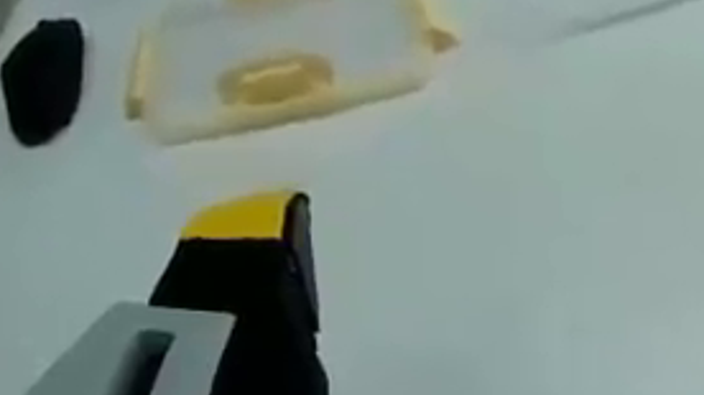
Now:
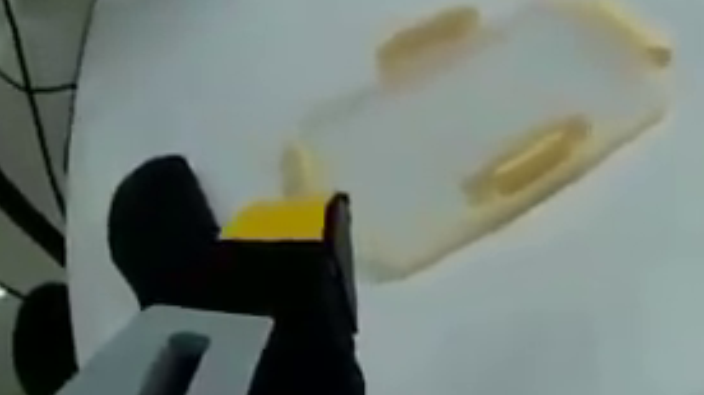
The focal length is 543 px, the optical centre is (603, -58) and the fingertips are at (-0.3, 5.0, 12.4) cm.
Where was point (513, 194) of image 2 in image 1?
[258, 106]
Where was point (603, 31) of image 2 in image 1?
[410, 7]
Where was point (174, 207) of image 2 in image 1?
[60, 62]
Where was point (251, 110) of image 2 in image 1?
[139, 1]
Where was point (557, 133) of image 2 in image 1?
[297, 64]
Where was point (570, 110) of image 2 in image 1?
[322, 53]
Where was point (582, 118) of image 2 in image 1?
[328, 62]
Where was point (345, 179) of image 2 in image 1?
[167, 66]
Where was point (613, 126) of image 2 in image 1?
[365, 81]
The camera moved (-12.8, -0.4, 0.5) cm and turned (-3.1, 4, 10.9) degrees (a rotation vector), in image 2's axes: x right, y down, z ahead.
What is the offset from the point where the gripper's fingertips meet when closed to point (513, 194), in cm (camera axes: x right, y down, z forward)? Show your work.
Match in image 1: (258, 106)
Lens distortion: too large to triangulate
Depth by eye: about 20.2 cm
Right of the camera: about -3.6 cm
Down from the camera: about 10.3 cm
From the fingertips = (right, down, depth) - fingertips = (-3.6, 10.3, 20.2) - (-0.3, 5.0, 12.4) = (-3.3, 5.3, 7.8) cm
Is that point where the fingertips would close? no
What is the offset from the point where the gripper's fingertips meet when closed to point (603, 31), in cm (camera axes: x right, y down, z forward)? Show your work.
Match in image 1: (410, 7)
Lens distortion: small
Corrected for the turn = (410, 7) rotated by (3.1, -4, -10.9) degrees = (381, 18)
Shift in x = 381 - 603 = -222 px
Pixels from centre = 381 - 603 = -222 px
Depth = (focal length * move right - pixels from centre * move ahead) / shift = (543 * (-12.8) - (-222) * 0.5) / (-222) = (-6950.4 - (-111)) / (-222) = -6839.4 / (-222) = 30.8 cm
Right of the camera = (x - centre x) * depth / focal length = (603 - 603) * 30.8 / 543 = 0.0 cm
Down from the camera = (y - centre y) * depth / focal length = (31 - (-58)) * 30.8 / 543 = 5.0 cm
From the fingertips = (right, down, depth) - fingertips = (0.0, 5.0, 30.8) - (-0.3, 5.0, 12.4) = (0.3, 0.0, 18.4) cm
Is that point where the fingertips would close? no
